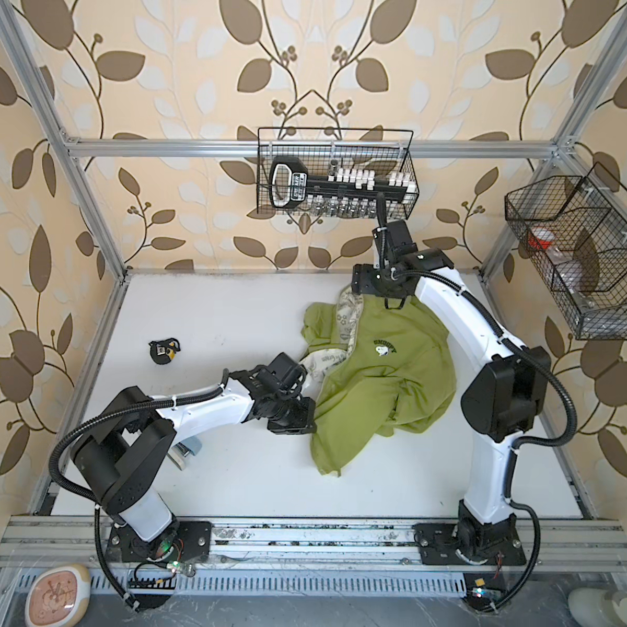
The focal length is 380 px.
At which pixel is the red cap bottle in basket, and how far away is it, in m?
(542, 239), 0.822 m
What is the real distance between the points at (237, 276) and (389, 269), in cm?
62.1
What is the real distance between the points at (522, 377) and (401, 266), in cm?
24.7
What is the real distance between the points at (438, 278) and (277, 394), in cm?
35.4
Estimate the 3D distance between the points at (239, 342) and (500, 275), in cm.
84.3
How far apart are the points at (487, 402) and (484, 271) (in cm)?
84.8
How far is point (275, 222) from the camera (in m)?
1.123
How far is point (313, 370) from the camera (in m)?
0.963
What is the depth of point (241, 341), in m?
1.056
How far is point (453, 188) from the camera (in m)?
1.037
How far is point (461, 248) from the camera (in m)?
1.205
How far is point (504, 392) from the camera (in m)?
0.515
